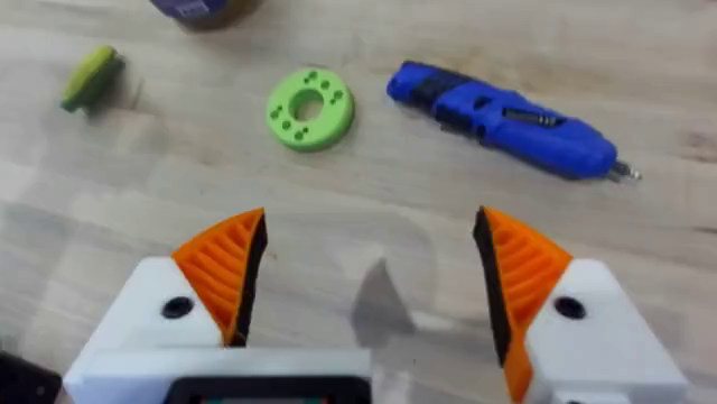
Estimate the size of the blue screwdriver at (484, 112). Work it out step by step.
Actual span ≈ 23.1 cm
Endpoints: (394, 76), (640, 174)
Span in pixels = sqrt((640 - 394)^2 + (174 - 76)^2) = 265 px
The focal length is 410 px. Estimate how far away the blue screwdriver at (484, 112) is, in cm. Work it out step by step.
Depth = focal length * actual span / span in pixels = 410 * 23.1 / 265 = 35.7 cm
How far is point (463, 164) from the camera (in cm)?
38.7
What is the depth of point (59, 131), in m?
0.503
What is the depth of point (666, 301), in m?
0.324
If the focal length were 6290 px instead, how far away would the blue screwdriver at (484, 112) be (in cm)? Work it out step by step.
Depth = focal length * actual span / span in pixels = 6290 * 23.1 / 265 = 548.3 cm
